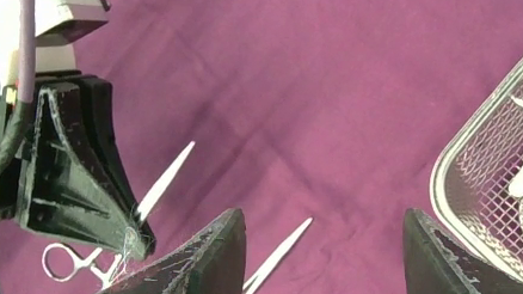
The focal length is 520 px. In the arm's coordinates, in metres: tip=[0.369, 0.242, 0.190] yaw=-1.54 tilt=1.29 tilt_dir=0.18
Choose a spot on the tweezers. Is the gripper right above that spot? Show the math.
Tweezers: pixel (265, 269)
Spot straight below the gripper: (466, 288)
Gap right in the image ≈ -0.138 m
Gap up in the image ≈ 0.020 m
Image right, in the arm's axes = (cos(yaw), sin(yaw)) = (cos(-1.54), sin(-1.54)) = (0.031, -1.000)
Image up, in the arm's axes = (-sin(yaw), cos(yaw)) = (1.000, 0.031)
Move = gap right * image right + gap up * image up = -0.138 * (0.031, -1.000) + 0.020 * (1.000, 0.031) = (0.016, 0.139) m
New position = tip + move = (0.369, 0.242) + (0.016, 0.139) = (0.385, 0.381) m
Distance to move = sqrt(0.016^2 + 0.139^2) = 0.140 m
Lined up (within 0.02 m)? 0.140 >= 0.02, so no
